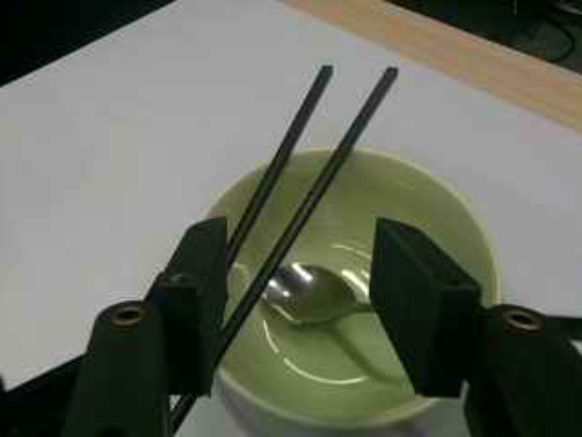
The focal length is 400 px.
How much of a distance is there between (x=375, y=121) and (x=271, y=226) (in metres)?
0.15

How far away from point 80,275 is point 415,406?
0.673 feet

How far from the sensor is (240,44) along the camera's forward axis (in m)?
0.38

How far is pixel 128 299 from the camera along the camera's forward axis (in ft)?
0.76

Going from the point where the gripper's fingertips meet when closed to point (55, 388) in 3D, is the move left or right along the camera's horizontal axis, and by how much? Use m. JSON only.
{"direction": "left", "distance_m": 0.039}

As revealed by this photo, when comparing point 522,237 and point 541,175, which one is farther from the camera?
point 541,175

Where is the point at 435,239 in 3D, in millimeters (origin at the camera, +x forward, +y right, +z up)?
(184, 65, -9)

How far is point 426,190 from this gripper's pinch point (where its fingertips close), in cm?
9.4

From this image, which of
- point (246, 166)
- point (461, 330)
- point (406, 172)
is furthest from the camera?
point (246, 166)

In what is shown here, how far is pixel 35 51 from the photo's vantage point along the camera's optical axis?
49.1 cm

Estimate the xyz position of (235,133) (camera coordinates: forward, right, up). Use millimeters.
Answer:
(305, -43, 66)

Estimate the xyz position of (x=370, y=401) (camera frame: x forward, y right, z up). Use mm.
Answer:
(174, 34, -79)

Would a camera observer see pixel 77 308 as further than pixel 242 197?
Yes

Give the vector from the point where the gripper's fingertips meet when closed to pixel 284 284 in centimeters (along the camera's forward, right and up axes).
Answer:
(9.3, -0.4, -2.8)

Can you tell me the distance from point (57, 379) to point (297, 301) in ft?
0.47

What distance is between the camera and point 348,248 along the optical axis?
215 mm

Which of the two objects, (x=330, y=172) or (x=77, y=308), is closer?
(x=330, y=172)

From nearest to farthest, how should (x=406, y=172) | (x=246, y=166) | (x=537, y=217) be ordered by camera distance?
1. (x=406, y=172)
2. (x=537, y=217)
3. (x=246, y=166)

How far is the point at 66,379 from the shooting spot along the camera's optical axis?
6.4 centimetres

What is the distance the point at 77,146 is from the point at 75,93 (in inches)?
2.97

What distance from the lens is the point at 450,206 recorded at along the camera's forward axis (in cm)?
17.6

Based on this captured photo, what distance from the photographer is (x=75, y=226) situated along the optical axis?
0.852 feet

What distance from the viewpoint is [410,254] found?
0.278 feet

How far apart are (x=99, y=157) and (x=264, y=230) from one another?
6.81 inches

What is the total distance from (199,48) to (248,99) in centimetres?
10.0

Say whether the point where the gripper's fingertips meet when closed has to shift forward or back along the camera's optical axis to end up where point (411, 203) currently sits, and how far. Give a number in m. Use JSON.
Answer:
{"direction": "forward", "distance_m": 0.078}

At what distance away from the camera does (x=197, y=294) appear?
71mm
